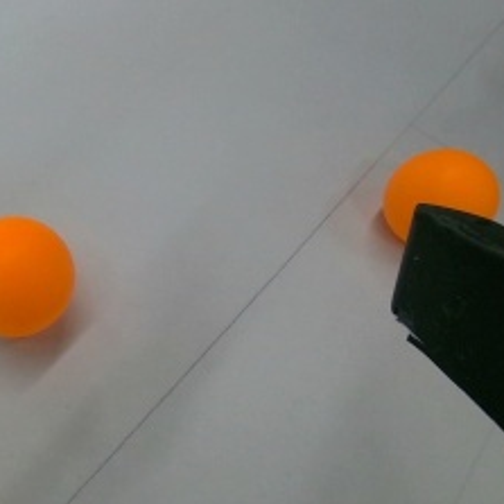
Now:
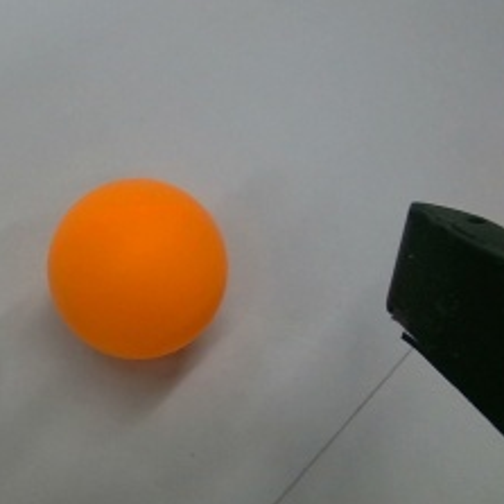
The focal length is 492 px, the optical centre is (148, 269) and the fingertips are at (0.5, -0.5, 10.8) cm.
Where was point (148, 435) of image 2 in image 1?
[35, 394]
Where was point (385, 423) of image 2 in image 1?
[213, 375]
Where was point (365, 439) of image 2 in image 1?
[197, 386]
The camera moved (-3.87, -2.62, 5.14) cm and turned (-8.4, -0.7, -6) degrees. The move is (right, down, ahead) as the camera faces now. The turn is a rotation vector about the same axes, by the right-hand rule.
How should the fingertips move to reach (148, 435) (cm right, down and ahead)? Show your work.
Same point in image 1: (35, 394)
Lens distortion: small
With the camera's turn undone = (35, 394) rotated by (8.4, 0.7, 6) degrees = (36, 308)
Disparity in y = 308 - 435 = -127 px
Pixels from centre = 308 - 269 = 39 px
Depth = (focal length · move down - pixels from centre · move ahead) / disparity = (492 · (-2.62) - 39 · 5.14) / (-127) = (-1289.04 - 200.46) / (-127) = -1489.5 / (-127) = 11.7 cm
Right of the camera = (x - centre x) · depth / focal length = (148 - 148) · 11.7 / 492 = 0.0 cm
Down from the camera = (y - centre y) · depth / focal length = (435 - 269) · 11.7 / 492 = 3.9 cm
Offset = (right, down, depth) - fingertips = (0.0, 3.9, 11.7) - (0.5, -0.5, 10.8) = (-0.5, 4.4, 0.9) cm
Would the fingertips close on that exact spot? no
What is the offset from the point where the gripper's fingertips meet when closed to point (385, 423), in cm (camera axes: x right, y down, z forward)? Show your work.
Same point in image 1: (213, 375)
Lens distortion: small
With the camera's turn undone = (213, 375) rotated by (8.4, 0.7, 6) degrees = (210, 308)
Disparity in x = 210 - 385 = -175 px
Pixels from centre = 210 - 148 = 62 px
Depth = (focal length · move right - pixels from centre · move ahead) / disparity = (492 · (-3.87) - 62 · 5.14) / (-175) = (-1904.04 - 318.68) / (-175) = -2222.72 / (-175) = 12.7 cm
Right of the camera = (x - centre x) · depth / focal length = (385 - 148) · 12.7 / 492 = 6.1 cm
Down from the camera = (y - centre y) · depth / focal length = (423 - 269) · 12.7 / 492 = 4.0 cm
Offset = (right, down, depth) - fingertips = (6.1, 4.0, 12.7) - (0.5, -0.5, 10.8) = (5.6, 4.5, 1.9) cm
Would the fingertips close on that exact spot? no
